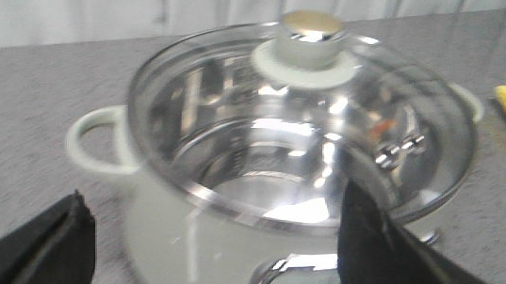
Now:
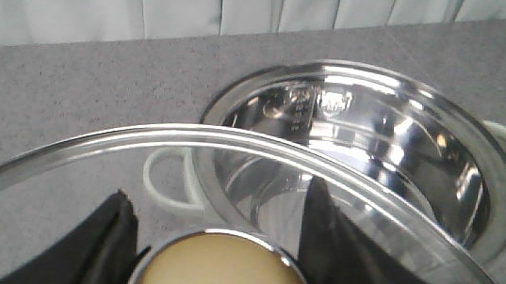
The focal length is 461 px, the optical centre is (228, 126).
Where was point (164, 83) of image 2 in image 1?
[107, 81]
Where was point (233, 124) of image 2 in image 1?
[172, 94]
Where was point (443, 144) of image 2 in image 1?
[388, 105]
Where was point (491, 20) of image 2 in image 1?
[430, 16]
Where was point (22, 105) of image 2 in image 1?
out of view
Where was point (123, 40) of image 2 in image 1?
[64, 44]
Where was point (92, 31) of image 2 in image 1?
[30, 34]
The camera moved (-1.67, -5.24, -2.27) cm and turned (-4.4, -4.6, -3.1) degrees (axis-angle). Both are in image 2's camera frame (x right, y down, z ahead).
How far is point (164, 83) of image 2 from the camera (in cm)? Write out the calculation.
Same point in image 1: (107, 81)
Lens distortion: small
Corrected for the turn = (107, 81) rotated by (4.4, 4.6, 3.1) degrees = (148, 41)
Shift in y = 41 − 83 = -42 px
Pixels from centre = 41 − 126 = -85 px
Depth = (focal length × move down − pixels from centre × move ahead) / shift = (461 × (-5.24) − (-85) × (-2.27)) / (-42) = (-2415.64 − 192.95) / (-42) = -2608.59 / (-42) = 62.1 cm
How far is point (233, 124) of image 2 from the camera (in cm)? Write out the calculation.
Same point in image 1: (172, 94)
Lens distortion: small
Corrected for the turn = (172, 94) rotated by (4.4, 4.6, 3.1) degrees = (212, 56)
Shift in y = 56 − 124 = -68 px
Pixels from centre = 56 − 126 = -70 px
Depth = (focal length × move down − pixels from centre × move ahead) / shift = (461 × (-5.24) − (-70) × (-2.27)) / (-68) = (-2415.64 − 158.9) / (-68) = -2574.54 / (-68) = 37.9 cm
